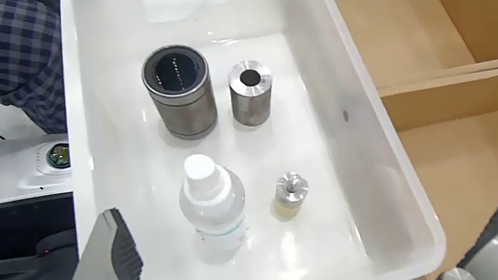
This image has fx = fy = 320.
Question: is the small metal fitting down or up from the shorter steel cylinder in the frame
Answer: down

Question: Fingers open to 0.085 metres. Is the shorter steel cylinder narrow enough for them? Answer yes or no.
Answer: yes

